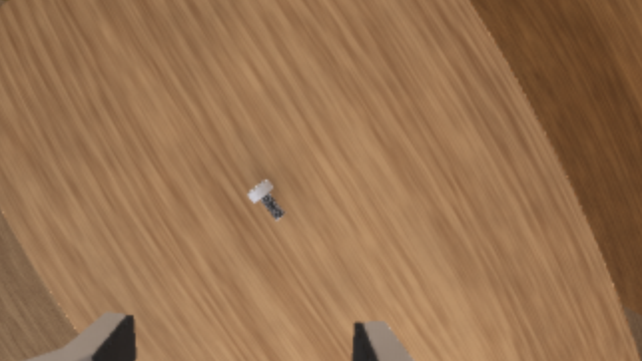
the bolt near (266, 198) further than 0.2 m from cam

Yep

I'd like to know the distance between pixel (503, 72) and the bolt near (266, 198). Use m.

~0.256 m

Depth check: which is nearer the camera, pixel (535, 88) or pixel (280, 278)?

Pixel (280, 278) is closer to the camera.

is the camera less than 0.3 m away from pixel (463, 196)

Nope

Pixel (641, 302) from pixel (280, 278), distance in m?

~0.932 m

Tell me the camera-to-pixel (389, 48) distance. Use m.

Depth: 0.437 m.

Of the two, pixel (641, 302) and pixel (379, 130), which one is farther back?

Pixel (641, 302) is deeper.

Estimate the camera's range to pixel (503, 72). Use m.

Looks like 0.447 m.

